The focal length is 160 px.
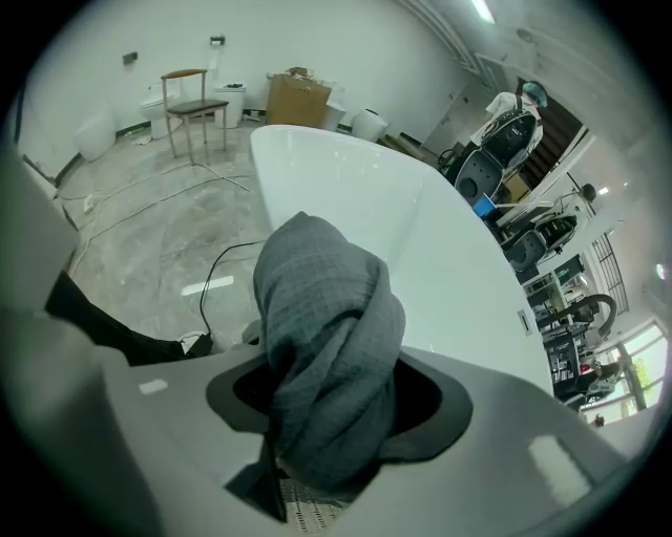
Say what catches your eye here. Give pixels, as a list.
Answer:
- cloth (326, 325)
- bathtub (366, 199)

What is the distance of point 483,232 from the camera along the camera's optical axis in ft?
1.47

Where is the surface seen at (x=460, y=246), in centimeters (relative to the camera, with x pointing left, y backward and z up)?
(-47.3, -52.5, 7.2)

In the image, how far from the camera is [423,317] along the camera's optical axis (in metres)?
0.66

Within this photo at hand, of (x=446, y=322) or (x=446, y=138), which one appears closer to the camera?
(x=446, y=322)

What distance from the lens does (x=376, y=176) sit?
475mm

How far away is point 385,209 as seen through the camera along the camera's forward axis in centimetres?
57.9

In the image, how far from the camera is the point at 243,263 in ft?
2.24

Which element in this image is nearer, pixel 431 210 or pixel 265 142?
pixel 265 142

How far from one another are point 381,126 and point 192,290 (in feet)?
9.62

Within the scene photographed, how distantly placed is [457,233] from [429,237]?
0.379 ft

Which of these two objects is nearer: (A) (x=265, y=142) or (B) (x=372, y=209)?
(A) (x=265, y=142)

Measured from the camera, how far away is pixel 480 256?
1.536 feet

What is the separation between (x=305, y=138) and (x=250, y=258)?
601 millimetres

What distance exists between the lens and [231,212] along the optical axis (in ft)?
2.53

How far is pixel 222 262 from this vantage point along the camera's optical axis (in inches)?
25.31

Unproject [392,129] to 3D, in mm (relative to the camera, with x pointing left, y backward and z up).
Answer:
(-1066, -2486, 2716)

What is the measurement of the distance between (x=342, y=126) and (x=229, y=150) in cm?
210.7
